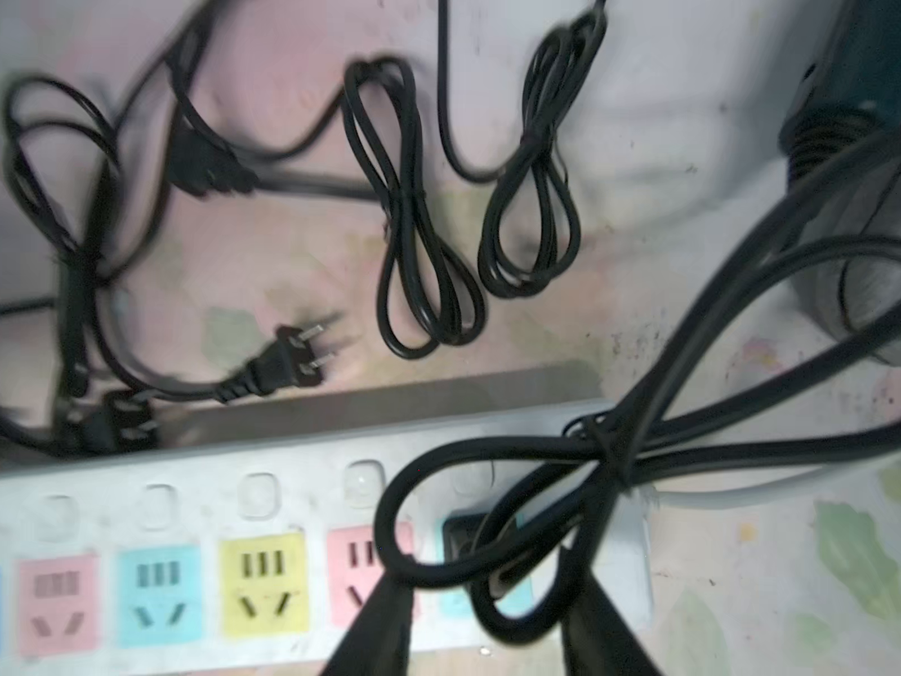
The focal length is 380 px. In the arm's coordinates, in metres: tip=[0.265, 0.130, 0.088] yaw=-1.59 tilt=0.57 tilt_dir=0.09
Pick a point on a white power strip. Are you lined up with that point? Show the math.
White power strip: pixel (168, 561)
Where the gripper would land: (475, 564)
Gap right in the image ≈ -0.124 m
Gap up in the image ≈ -0.021 m
Image right, in the arm's axes = (cos(yaw), sin(yaw)) = (cos(-1.59), sin(-1.59)) = (-0.019, -1.000)
Image up, in the arm's axes = (-sin(yaw), cos(yaw)) = (1.000, -0.019)
Move = gap right × image right + gap up × image up = -0.124 × (-0.019, -1.000) + (-0.021) × (1.000, -0.019) = (-0.019, 0.124) m
Goal = tip + move = (0.265, 0.130) + (-0.019, 0.124) = (0.246, 0.254) m
Distance to move = √((-0.019)² + 0.124²) = 0.125 m
Lined up (within 0.02 m)? 0.125 ≥ 0.02, so no
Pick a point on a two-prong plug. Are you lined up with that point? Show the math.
Two-prong plug: pixel (288, 364)
Where the gripper would land: (475, 564)
Gap right in the image ≈ -0.086 m
Gap up in the image ≈ 0.050 m
Image right, in the arm's axes = (cos(yaw), sin(yaw)) = (cos(-1.59), sin(-1.59)) = (-0.019, -1.000)
Image up, in the arm's axes = (-sin(yaw), cos(yaw)) = (1.000, -0.019)
Move = gap right × image right + gap up × image up = -0.086 × (-0.019, -1.000) + 0.050 × (1.000, -0.019) = (0.052, 0.085) m
Goal = tip + move = (0.265, 0.130) + (0.052, 0.085) = (0.317, 0.215) m
Distance to move = √(0.052² + 0.085²) = 0.100 m
Lined up (within 0.02 m)? 0.100 ≥ 0.02, so no
